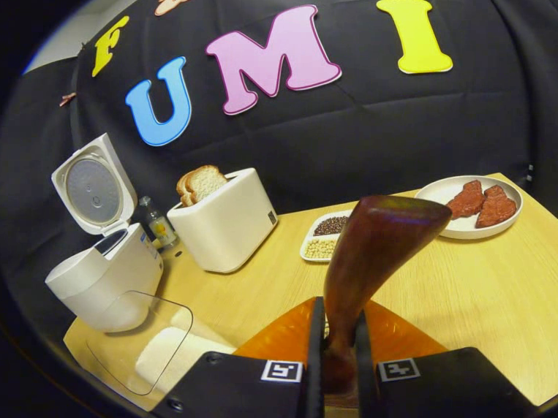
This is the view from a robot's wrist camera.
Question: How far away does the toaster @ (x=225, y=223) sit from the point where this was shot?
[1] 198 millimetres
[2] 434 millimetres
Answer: 2

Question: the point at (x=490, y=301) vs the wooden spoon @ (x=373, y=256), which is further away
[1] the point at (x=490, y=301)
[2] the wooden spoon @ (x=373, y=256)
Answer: 1

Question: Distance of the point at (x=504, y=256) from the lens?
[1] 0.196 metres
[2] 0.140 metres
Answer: 1

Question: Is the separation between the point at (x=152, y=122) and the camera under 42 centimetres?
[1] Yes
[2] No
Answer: 2

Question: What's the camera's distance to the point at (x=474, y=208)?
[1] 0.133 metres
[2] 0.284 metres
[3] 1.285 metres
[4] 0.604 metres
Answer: 2

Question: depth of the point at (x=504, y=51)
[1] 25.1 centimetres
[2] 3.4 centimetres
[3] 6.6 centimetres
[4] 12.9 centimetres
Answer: 1

